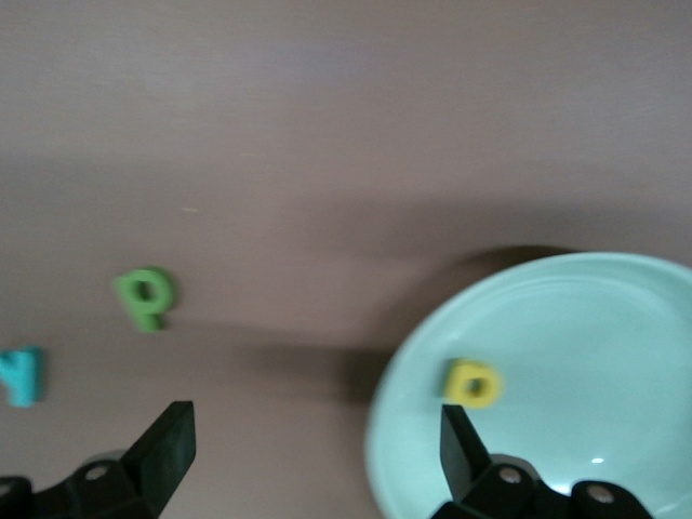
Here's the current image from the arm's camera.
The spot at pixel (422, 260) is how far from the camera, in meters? 0.210 meters
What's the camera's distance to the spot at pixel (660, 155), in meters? 0.195 meters
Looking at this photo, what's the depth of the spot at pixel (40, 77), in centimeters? 19.0 centimeters
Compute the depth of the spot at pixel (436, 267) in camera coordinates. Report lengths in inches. 8.3 inches
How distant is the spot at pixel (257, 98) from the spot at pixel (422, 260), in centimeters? 10.9 centimeters
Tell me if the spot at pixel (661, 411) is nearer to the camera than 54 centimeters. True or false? True
